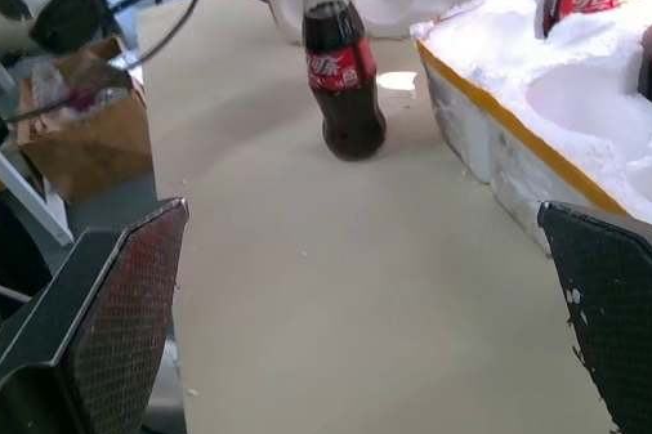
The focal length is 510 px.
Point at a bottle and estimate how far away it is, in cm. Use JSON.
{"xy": [338, 49], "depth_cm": 38.0}
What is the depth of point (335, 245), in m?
0.392
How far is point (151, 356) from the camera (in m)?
0.081
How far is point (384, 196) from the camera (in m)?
0.416
